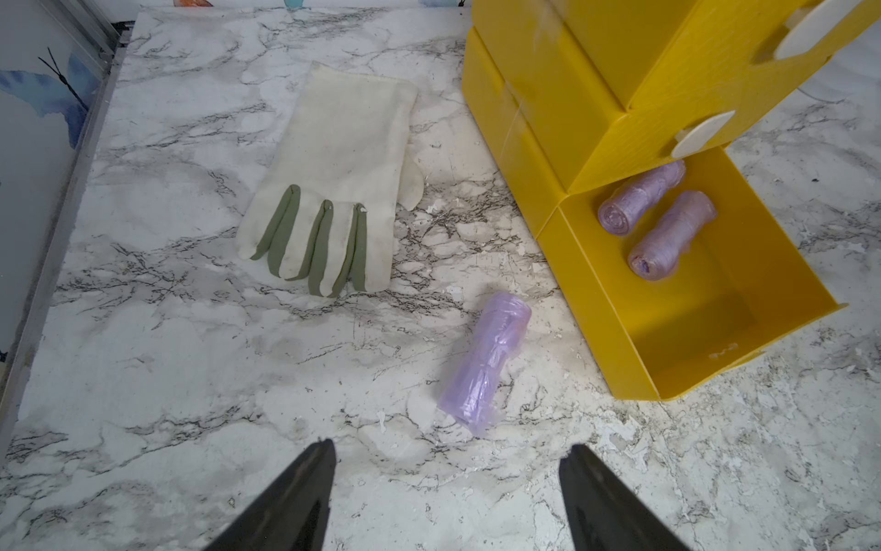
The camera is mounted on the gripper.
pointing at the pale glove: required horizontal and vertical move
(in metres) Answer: left by 0.116 m, up by 0.041 m
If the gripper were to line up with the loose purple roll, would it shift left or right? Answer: right
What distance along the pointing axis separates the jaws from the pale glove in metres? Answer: 0.276 m
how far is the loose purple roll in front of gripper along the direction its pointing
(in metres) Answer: 0.128 m
